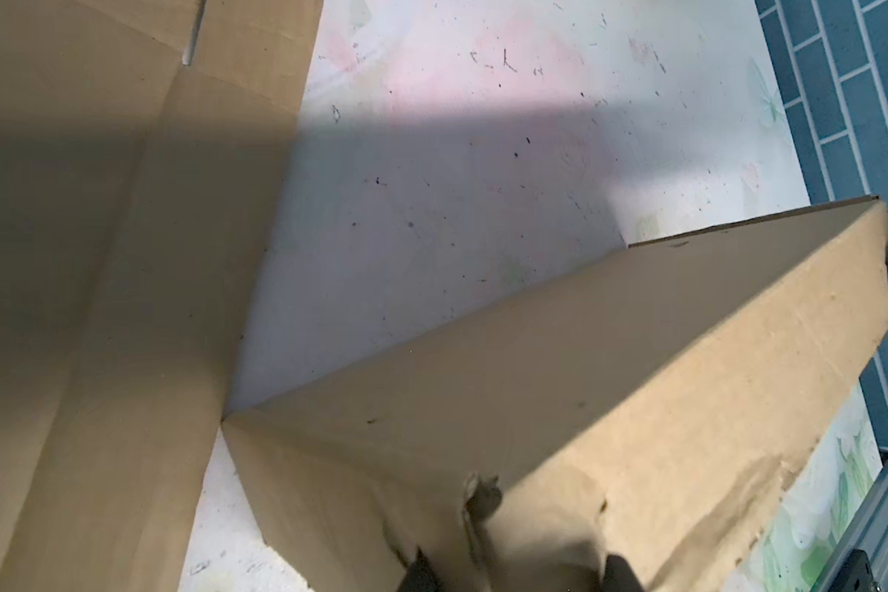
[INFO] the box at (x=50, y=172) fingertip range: 20.7 cm
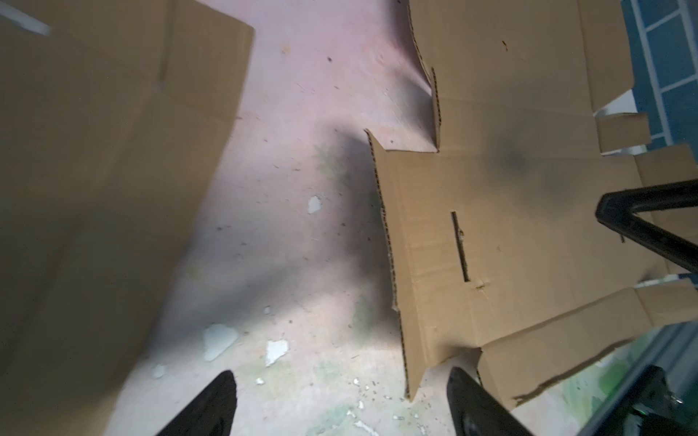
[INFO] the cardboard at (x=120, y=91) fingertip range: 18.3 cm
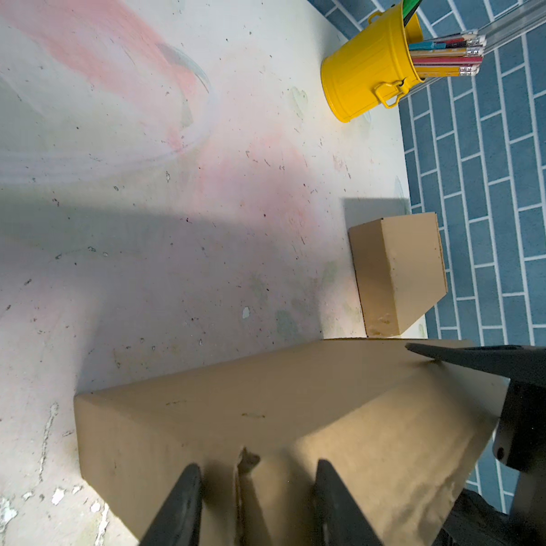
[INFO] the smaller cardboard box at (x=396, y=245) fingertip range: 44.8 cm
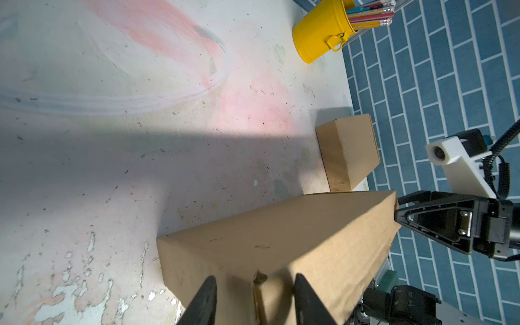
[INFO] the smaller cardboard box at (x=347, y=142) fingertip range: 44.9 cm
